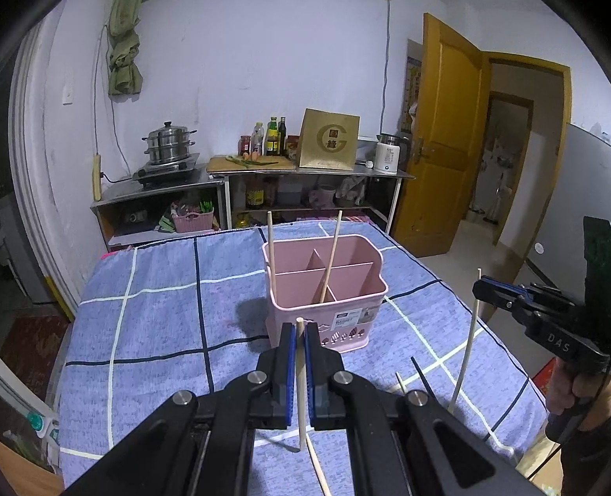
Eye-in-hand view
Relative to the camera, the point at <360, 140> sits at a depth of 1.41 meters.
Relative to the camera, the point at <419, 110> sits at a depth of 1.23 meters.
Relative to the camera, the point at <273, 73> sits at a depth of 1.24 meters.
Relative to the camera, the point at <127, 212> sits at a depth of 1.08 meters.
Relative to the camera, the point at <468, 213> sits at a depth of 2.96 meters.
